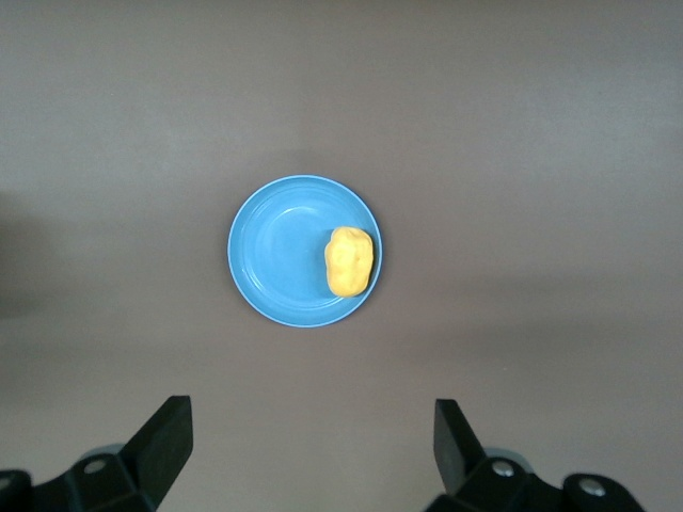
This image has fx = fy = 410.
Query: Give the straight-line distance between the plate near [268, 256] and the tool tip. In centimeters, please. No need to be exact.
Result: Roughly 41 centimeters
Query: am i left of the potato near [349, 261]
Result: Yes
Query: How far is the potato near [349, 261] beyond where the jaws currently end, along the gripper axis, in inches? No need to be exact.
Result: Roughly 14 inches
